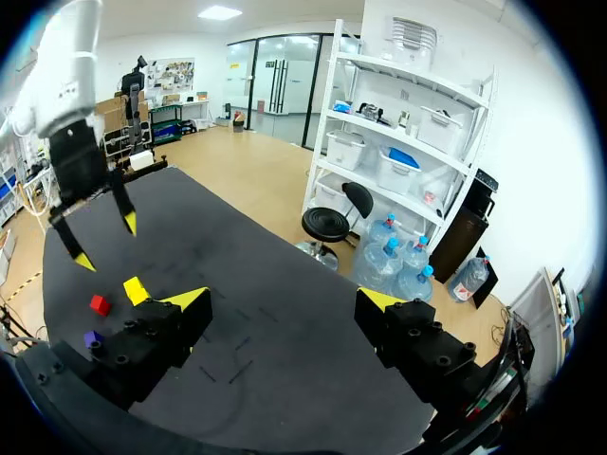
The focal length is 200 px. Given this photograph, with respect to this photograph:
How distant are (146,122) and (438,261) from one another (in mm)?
4590

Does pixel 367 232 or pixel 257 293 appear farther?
pixel 367 232

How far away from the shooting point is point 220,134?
3680mm

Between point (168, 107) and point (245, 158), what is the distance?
2.152 meters

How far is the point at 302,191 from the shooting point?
2242mm

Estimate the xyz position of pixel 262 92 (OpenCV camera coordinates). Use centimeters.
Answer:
(-55.3, -255.0, 336.5)

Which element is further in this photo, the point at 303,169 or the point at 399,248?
the point at 303,169

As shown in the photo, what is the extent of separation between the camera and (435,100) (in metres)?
1.043

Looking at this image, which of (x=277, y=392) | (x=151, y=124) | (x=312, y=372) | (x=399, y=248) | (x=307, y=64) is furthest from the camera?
(x=151, y=124)

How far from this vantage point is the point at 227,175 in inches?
91.50

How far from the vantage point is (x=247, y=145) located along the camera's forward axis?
324.9cm

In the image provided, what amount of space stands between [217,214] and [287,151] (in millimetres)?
2949

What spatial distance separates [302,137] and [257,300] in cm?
351.8

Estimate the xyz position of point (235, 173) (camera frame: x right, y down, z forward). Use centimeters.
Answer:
(-67.6, -58.3, 238.5)

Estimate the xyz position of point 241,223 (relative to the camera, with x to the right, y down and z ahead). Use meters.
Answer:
(-0.133, 0.007, 0.538)

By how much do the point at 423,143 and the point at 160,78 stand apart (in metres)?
4.311

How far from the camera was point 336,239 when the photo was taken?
3.784ft

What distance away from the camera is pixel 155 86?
8.304ft

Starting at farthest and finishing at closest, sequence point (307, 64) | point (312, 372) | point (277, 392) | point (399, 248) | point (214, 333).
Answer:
point (307, 64) > point (399, 248) > point (214, 333) > point (312, 372) > point (277, 392)

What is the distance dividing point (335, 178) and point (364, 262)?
0.897m

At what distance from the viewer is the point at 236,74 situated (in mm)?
3395

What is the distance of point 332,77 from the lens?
3.614 ft

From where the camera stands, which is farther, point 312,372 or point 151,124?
point 151,124
